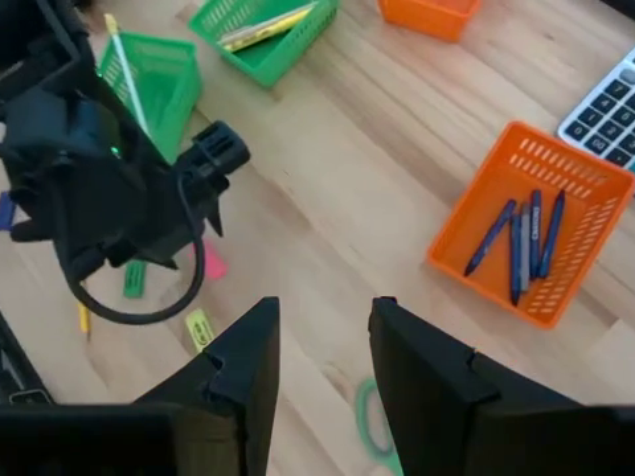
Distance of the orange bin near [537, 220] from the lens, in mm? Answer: Around 418mm.
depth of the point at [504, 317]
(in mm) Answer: The point at [504, 317] sits about 408mm away.
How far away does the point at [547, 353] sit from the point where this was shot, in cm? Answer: About 39.6cm from the camera.
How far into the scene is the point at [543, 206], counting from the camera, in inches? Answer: It's roughly 16.8in from the lens.
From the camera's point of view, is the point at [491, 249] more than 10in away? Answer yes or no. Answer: Yes.
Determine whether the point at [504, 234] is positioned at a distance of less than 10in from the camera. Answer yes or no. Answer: No.
